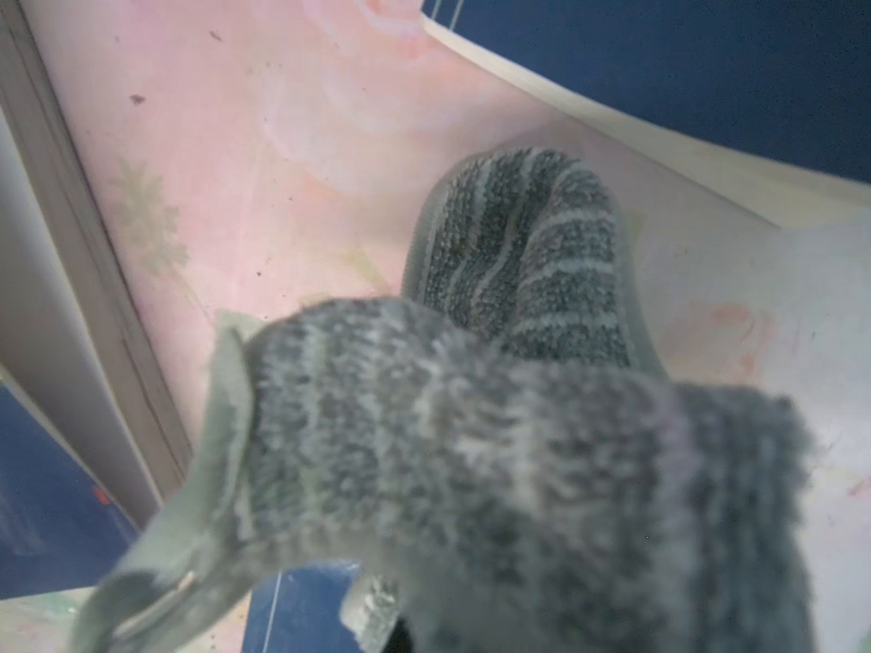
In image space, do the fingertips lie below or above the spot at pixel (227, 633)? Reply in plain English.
In the shot, the fingertips are above the spot at pixel (227, 633).
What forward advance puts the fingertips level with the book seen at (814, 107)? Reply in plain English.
Still 1.8 inches.
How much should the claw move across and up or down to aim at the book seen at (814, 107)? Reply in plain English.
Adjust 3.3 inches to the right and 3.7 inches up.
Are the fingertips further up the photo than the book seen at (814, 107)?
No.
